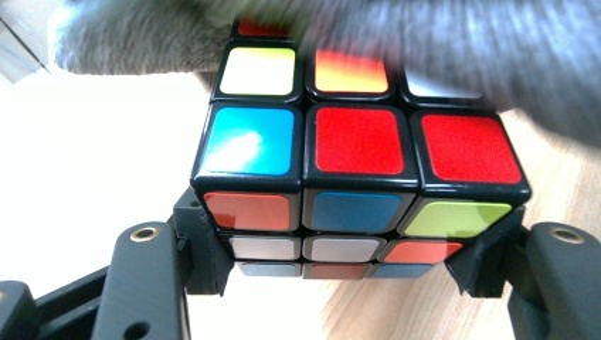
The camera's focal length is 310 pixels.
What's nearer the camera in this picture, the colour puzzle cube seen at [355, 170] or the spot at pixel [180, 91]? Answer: Going with the colour puzzle cube seen at [355, 170].
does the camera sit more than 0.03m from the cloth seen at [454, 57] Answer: yep
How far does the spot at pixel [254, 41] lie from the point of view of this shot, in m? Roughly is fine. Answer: I'd estimate 0.06m.
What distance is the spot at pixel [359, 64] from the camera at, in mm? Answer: About 57mm from the camera.
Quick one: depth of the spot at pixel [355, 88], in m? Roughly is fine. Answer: I'd say 0.05m.
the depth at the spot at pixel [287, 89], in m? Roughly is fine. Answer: Roughly 0.05m from the viewpoint.
